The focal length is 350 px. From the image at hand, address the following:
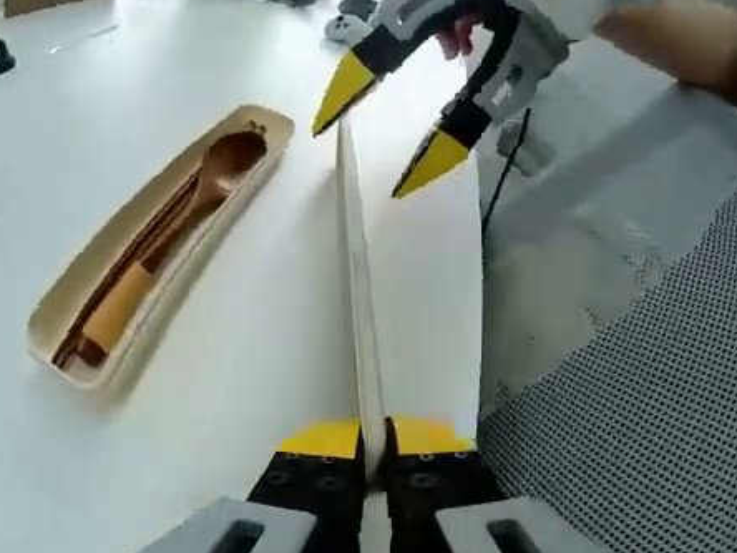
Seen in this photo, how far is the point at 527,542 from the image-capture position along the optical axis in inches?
1.76

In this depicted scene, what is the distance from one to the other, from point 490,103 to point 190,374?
19.9 centimetres

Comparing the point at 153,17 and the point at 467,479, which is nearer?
the point at 467,479

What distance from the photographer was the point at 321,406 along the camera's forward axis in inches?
6.26

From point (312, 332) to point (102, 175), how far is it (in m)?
0.18

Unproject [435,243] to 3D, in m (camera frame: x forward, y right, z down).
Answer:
(0.269, 0.052, -0.026)

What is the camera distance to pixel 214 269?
0.18m

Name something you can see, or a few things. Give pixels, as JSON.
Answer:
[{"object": "bench", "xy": [4, 221]}, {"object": "case lid", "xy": [357, 271]}]

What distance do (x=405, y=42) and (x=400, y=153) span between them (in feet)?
0.60

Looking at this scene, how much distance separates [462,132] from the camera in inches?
6.66

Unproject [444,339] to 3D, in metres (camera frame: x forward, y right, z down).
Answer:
(0.213, 0.047, 0.040)

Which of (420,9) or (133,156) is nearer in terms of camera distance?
(420,9)

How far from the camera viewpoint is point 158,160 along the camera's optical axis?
0.690 feet

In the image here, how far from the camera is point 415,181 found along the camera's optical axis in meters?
0.18

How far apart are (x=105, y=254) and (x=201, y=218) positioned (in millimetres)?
64

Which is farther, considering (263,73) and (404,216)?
(263,73)

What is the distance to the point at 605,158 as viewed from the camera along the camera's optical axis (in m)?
0.22

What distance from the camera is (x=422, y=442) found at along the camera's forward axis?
8.5 centimetres
